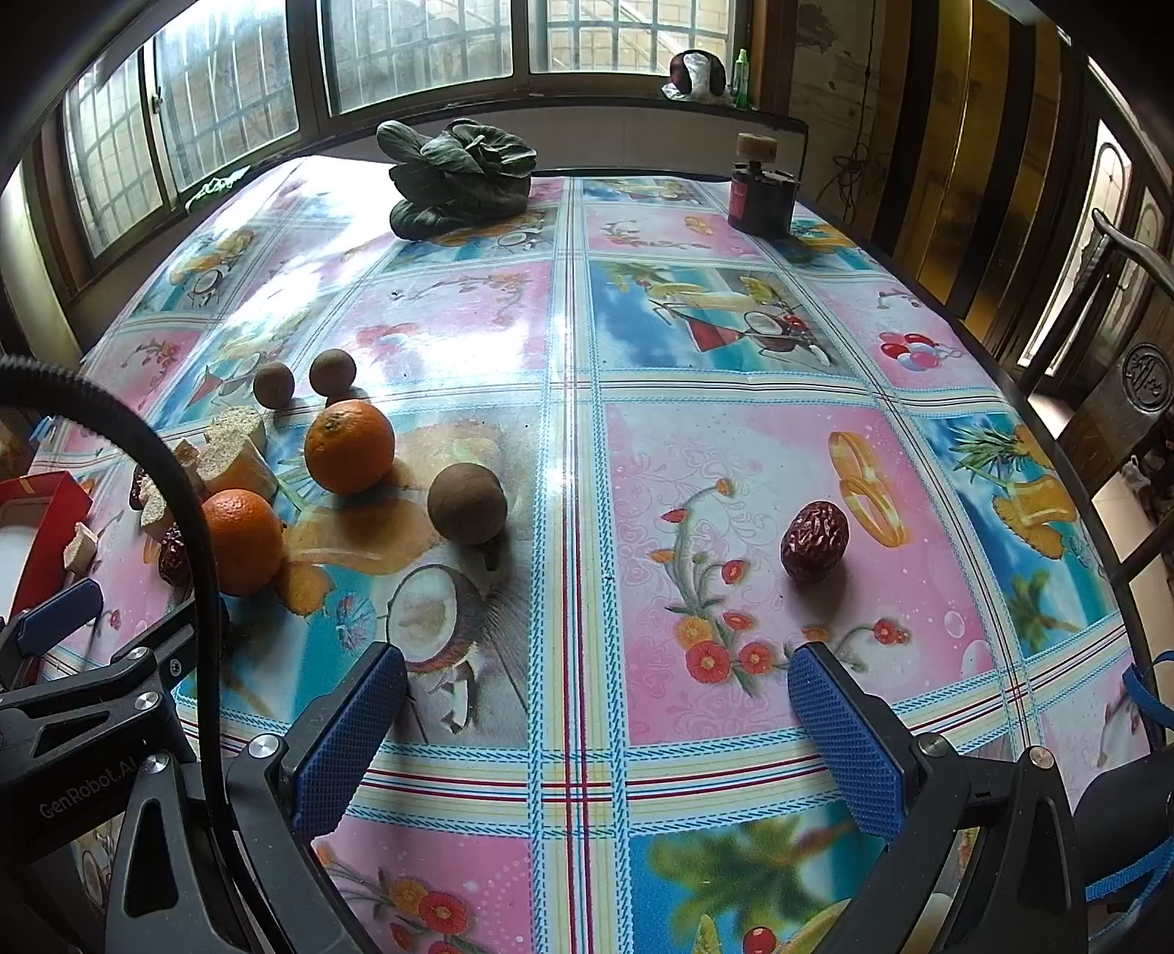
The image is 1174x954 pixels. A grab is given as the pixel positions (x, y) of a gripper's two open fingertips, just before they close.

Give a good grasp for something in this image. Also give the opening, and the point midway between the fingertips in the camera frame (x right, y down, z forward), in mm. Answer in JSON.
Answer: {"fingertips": [[316, 416], [363, 360]], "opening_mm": 41, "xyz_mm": [-113, -61, 176]}

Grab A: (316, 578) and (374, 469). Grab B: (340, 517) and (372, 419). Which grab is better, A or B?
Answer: B

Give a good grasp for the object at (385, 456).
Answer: [[286, 476], [440, 441]]

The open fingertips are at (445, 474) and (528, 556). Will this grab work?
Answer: Yes

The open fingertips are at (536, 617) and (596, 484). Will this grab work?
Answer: No

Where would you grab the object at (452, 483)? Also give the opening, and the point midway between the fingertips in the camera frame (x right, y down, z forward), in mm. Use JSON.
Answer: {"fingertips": [[404, 547], [539, 495]], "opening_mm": 45, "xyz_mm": [-36, 0, 134]}

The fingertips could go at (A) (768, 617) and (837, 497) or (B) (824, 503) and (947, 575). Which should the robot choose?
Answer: A

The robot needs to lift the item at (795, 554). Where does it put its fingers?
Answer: [[756, 515], [858, 586]]

